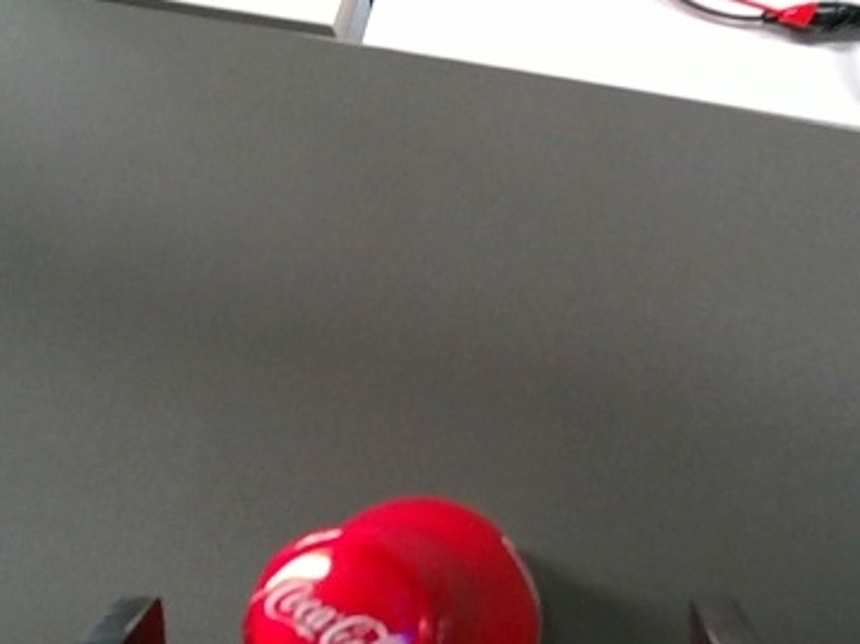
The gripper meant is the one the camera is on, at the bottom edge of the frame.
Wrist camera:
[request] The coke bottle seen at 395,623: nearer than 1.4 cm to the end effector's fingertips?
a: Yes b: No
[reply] b
